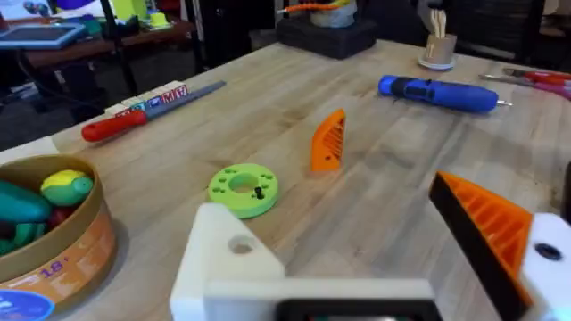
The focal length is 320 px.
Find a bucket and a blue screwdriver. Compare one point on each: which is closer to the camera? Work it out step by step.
Bucket: pixel (53, 241), depth: about 25.3 cm
Blue screwdriver: pixel (438, 94), depth: about 59.0 cm
Depths: 25.3 < 59.0
Answer: bucket
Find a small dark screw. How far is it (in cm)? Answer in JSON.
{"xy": [259, 189], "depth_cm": 39.8}
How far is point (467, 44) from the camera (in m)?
1.55
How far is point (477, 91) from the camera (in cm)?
56.6
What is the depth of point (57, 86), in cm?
242.7
